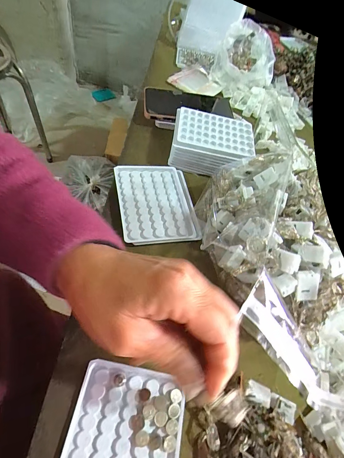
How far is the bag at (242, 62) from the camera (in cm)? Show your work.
Edge pixels: (242, 18), (242, 90)
Actual span ~ 15.4 cm
Apparent span = 90 - 18 = 72 px
Focal length ~ 260 px
Depth = focal length * actual span / apparent span = 260 * 15.4 / 72 = 55.6 cm
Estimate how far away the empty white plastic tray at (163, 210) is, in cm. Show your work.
Edge pixels: (114, 168), (201, 238)
Actual span ~ 15.9 cm
Apparent span = sqrt((201 - 114)**2 + (238 - 168)**2) = 112 px
Depth = focal length * actual span / apparent span = 260 * 15.9 / 112 = 36.9 cm
